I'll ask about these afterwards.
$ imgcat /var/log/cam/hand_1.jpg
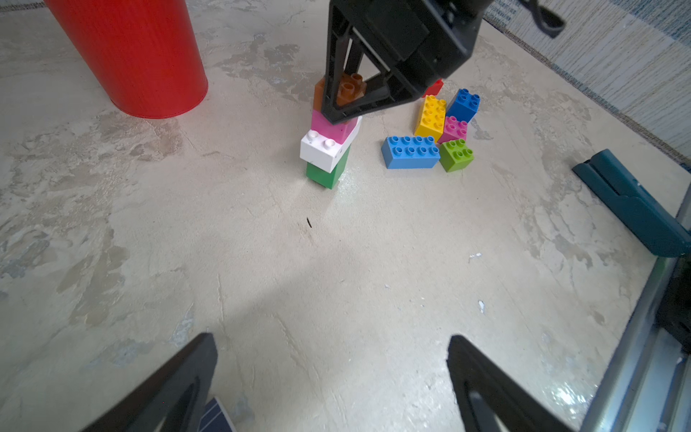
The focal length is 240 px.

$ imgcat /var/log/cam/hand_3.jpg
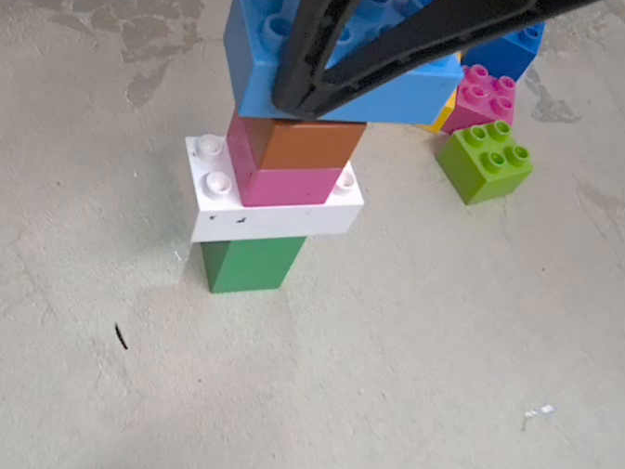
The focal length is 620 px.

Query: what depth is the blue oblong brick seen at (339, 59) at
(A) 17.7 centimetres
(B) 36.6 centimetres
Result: (A)
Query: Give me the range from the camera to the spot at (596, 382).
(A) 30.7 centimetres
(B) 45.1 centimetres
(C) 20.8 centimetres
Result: (A)
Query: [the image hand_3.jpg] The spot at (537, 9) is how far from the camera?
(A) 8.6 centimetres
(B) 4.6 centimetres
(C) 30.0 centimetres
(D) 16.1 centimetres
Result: (D)
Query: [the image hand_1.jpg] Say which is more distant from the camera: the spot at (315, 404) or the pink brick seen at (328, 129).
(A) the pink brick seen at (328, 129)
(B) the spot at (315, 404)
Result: (A)
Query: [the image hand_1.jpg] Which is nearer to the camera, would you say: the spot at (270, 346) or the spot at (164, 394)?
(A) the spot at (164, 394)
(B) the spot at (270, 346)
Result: (A)
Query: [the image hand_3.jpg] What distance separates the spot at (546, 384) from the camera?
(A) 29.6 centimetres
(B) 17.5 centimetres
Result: (A)
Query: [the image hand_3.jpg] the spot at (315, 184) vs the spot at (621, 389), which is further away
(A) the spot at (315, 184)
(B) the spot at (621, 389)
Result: (B)
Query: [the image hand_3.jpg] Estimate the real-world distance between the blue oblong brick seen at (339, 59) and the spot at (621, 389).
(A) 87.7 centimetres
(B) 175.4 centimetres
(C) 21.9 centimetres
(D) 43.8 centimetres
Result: (C)
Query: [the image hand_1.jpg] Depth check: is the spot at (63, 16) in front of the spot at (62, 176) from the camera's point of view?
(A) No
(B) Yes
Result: (B)
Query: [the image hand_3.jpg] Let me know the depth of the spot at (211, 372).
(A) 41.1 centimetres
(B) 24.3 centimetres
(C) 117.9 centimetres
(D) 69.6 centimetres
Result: (B)
